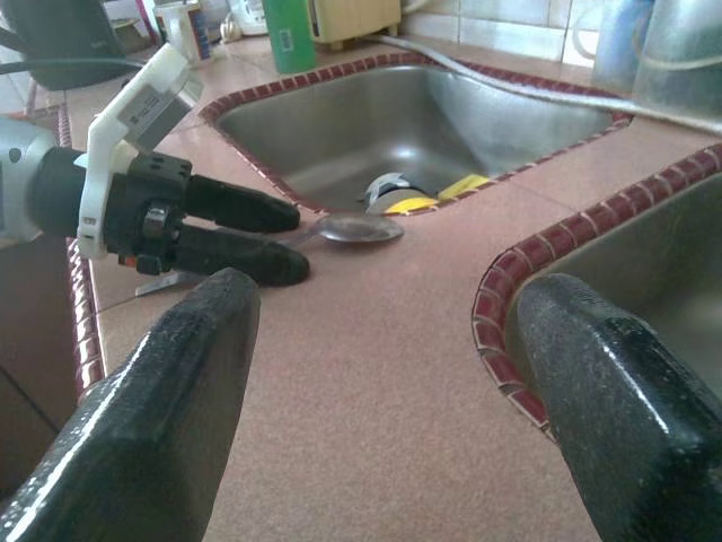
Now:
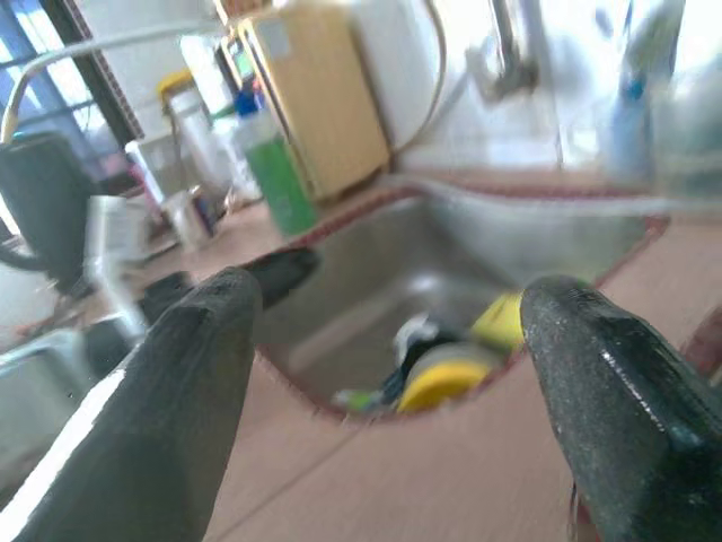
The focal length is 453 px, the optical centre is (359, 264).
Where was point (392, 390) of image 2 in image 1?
hidden
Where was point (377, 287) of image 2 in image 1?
[359, 146]
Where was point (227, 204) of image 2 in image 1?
[222, 32]
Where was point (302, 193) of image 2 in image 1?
[307, 31]
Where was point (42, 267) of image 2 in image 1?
[20, 47]
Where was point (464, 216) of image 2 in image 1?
[457, 91]
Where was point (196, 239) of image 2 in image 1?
[189, 58]
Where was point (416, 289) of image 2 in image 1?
[394, 156]
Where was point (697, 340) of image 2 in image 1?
[613, 201]
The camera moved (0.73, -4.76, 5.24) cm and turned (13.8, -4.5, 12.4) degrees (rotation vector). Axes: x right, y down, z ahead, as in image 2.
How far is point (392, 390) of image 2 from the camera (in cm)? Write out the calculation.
Match in image 1: hidden, so can't triangulate
Depth ≈ 48.6 cm
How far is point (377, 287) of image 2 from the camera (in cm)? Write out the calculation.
Match in image 1: (359, 146)
Lens distortion: small
With the camera's turn undone = (359, 146) rotated by (-13.8, 4.5, -12.4) degrees = (381, 256)
Disparity in y = 256 - 287 = -31 px
Pixels from centre = 256 - 264 = -8 px
Depth = (focal length * move down - pixels from centre * move ahead) / disparity = (453 * (-4.76) - (-8) * 5.24) / (-31) = (-2156.28 - (-41.92)) / (-31) = -2114.36 / (-31) = 68.2 cm
